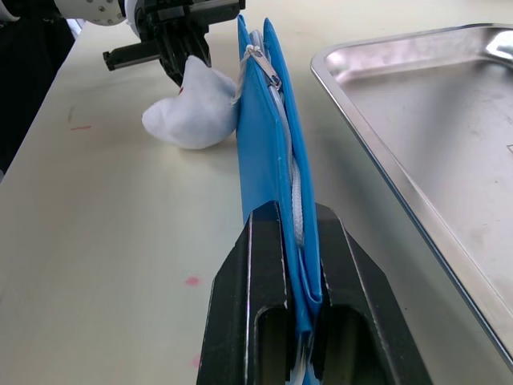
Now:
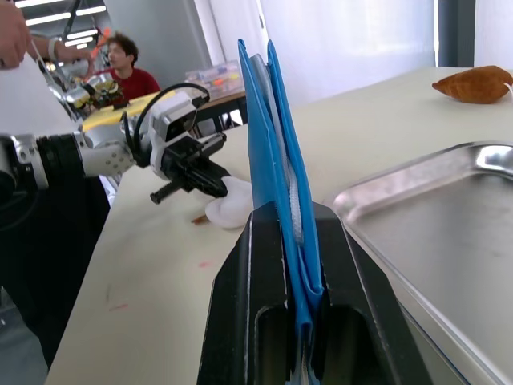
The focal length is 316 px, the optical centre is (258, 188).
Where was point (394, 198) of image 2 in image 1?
[389, 69]
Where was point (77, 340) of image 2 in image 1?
[33, 154]
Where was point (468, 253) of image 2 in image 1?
[447, 129]
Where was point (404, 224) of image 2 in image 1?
[392, 95]
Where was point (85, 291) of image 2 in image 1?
[43, 113]
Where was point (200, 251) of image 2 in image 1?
[173, 91]
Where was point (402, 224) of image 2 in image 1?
[391, 95]
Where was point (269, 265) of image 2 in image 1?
on the gripper
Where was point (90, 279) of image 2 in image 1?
[49, 102]
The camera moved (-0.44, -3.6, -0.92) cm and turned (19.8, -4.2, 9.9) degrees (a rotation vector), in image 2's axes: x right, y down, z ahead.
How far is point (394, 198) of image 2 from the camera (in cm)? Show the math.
Match in image 1: (389, 69)
Lens distortion: small
With the camera's turn undone = (389, 69) rotated by (-19.8, 4.2, -9.9) degrees = (393, 160)
Parallax in y = 160 - 198 = -38 px
Pixels from centre = 160 - 188 = -28 px
Depth = (focal length · move down - pixels from centre · move ahead) / parallax = (316 · (-3.6) - (-28) · (-0.92)) / (-38) = (-1137.6 - 25.76) / (-38) = -1163.36 / (-38) = 30.6 cm
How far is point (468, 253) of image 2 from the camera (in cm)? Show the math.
Match in image 1: (447, 129)
Lens distortion: small
With the camera's turn undone = (447, 129) rotated by (-19.8, 4.2, -9.9) degrees = (471, 204)
Parallax in y = 204 - 253 = -49 px
Pixels from centre = 204 - 188 = 16 px
Depth = (focal length · move down - pixels from centre · move ahead) / parallax = (316 · (-3.6) - 16 · (-0.92)) / (-49) = (-1137.6 - (-14.72)) / (-49) = -1122.88 / (-49) = 22.9 cm
